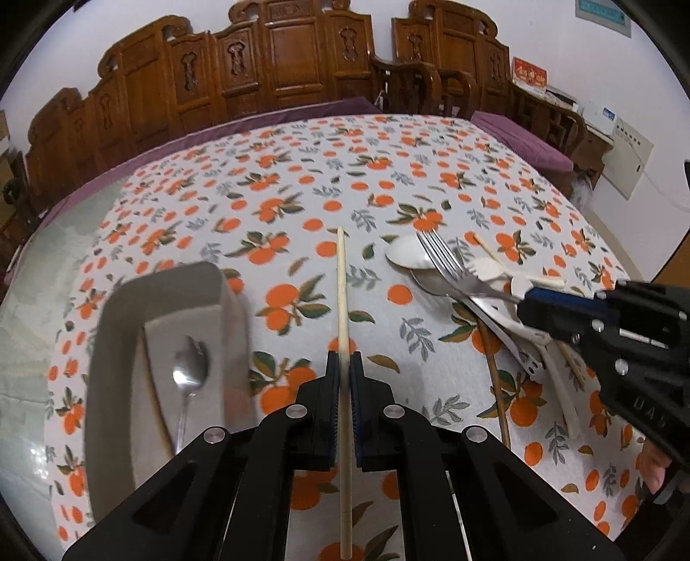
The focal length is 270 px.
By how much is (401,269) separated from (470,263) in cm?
6.9

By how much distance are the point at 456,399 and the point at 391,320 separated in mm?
79

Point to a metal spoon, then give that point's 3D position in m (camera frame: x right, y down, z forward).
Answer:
(189, 367), at (-0.113, 0.054, 0.164)

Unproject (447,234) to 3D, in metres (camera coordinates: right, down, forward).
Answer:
(0.110, -0.063, 0.264)

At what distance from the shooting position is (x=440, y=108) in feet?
2.29

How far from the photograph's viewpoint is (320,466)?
0.219 feet

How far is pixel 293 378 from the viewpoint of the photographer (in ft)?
0.59

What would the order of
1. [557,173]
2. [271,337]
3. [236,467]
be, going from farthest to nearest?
[557,173]
[271,337]
[236,467]

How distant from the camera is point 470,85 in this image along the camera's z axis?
51.8 cm

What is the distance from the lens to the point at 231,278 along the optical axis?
0.23m

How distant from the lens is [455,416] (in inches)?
6.26

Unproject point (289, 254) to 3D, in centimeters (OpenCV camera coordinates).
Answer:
(-5.2, -3.7, 24.8)

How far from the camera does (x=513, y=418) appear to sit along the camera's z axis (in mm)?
153

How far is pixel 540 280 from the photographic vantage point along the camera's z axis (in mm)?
221

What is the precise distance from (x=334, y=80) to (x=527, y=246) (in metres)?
1.09

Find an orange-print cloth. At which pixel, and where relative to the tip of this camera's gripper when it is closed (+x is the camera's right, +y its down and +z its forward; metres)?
(302, 181), offset (-0.055, -0.182, 0.195)

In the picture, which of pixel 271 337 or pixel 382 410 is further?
pixel 271 337

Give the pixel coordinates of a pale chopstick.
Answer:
(342, 294)

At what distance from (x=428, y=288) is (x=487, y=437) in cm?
17.0

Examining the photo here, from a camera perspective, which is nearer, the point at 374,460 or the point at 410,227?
the point at 374,460
